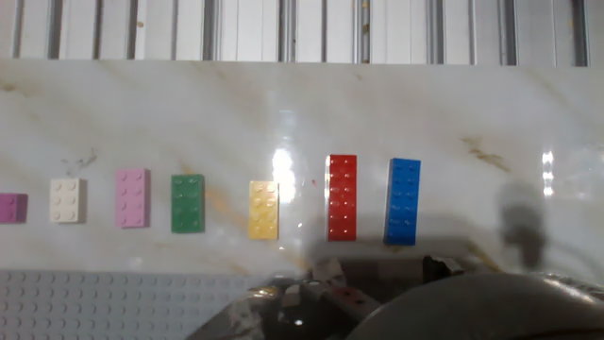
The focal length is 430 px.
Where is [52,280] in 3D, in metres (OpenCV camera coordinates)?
(-0.142, 0.060, 0.238)

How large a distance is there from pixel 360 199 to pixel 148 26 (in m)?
0.165

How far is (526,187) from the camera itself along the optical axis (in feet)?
0.835

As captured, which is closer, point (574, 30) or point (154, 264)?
point (154, 264)

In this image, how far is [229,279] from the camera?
9.53 inches

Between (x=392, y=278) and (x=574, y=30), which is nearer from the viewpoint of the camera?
(x=392, y=278)

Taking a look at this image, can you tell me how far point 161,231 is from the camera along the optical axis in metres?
0.244

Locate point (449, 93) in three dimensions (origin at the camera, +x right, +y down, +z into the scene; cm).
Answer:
(8.6, -4.8, 25.9)

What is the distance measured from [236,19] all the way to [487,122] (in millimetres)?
164

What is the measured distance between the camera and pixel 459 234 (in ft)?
0.820

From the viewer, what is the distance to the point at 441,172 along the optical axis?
0.254 meters

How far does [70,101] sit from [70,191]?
0.054 meters

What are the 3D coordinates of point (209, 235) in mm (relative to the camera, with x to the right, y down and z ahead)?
(-56, 36, 245)

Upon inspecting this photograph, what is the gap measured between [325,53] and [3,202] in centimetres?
20.0

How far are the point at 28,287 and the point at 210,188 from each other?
0.372 ft

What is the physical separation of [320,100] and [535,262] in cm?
15.7

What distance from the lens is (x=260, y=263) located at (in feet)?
0.801

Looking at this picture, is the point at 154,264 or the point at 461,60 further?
the point at 461,60

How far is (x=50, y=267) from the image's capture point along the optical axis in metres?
0.240

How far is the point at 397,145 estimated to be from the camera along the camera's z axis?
254mm

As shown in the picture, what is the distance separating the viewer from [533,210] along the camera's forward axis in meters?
0.253
